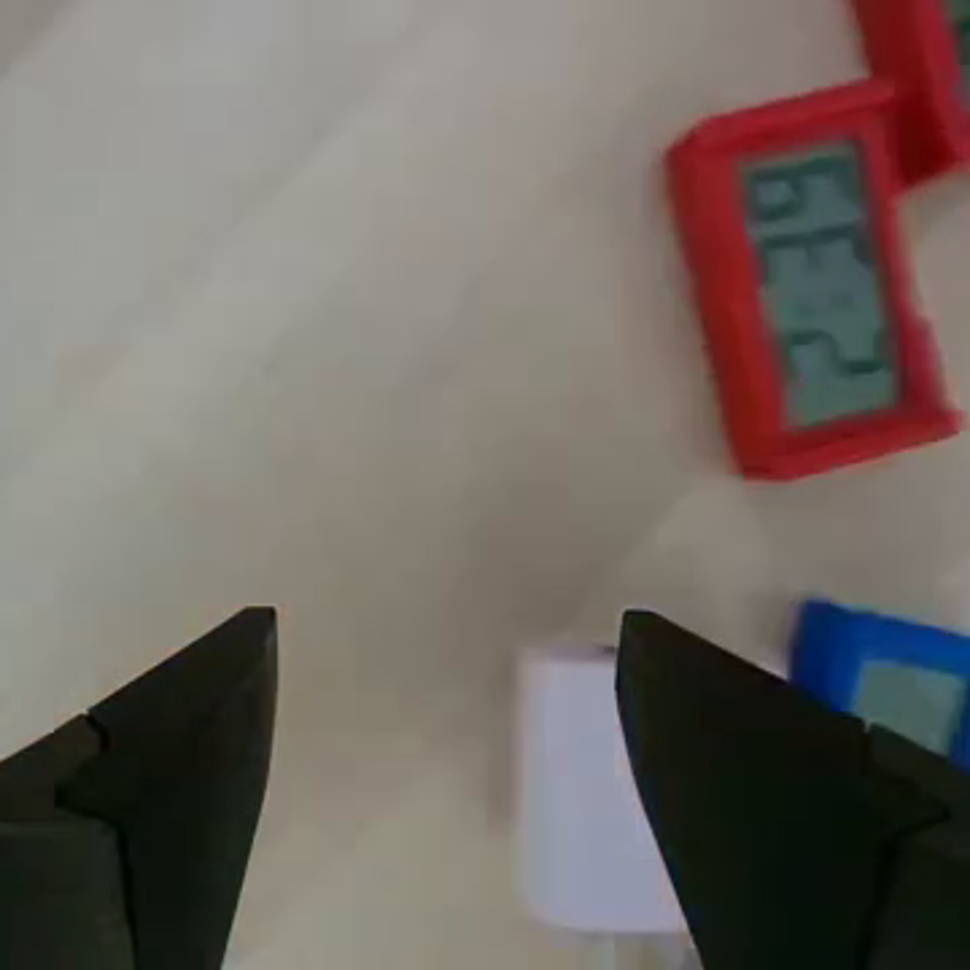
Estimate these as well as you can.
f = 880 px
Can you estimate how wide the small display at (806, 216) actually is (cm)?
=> 2.1
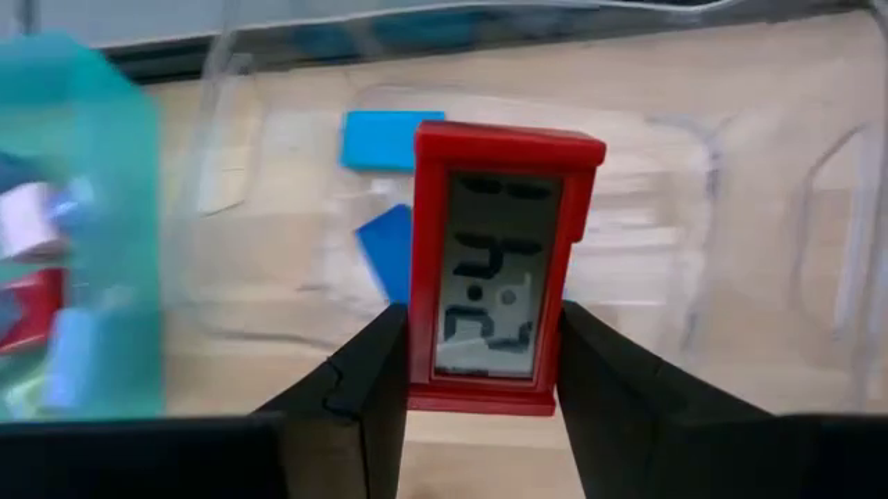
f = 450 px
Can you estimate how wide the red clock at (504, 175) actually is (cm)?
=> 3.0
